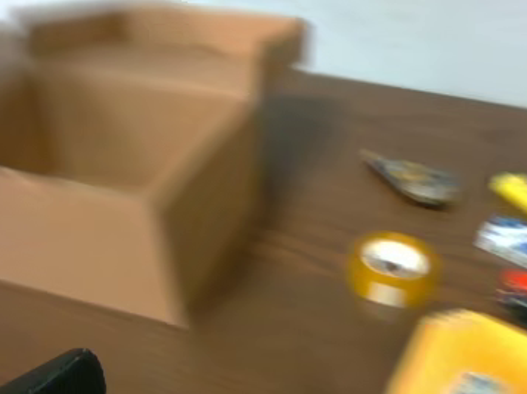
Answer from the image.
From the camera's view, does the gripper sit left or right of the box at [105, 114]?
right
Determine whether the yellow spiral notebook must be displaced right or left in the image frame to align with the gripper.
left
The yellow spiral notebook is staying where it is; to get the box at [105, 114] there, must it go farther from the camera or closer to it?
closer
